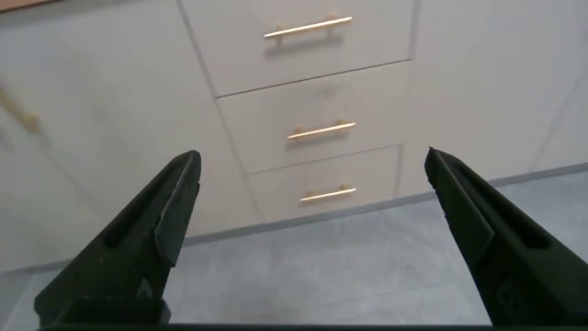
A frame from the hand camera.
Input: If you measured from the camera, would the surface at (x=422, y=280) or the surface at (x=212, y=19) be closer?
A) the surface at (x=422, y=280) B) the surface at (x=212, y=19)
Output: B) the surface at (x=212, y=19)
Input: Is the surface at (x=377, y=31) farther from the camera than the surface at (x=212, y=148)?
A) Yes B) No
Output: B) No
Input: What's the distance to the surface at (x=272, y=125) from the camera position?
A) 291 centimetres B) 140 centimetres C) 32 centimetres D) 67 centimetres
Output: D) 67 centimetres
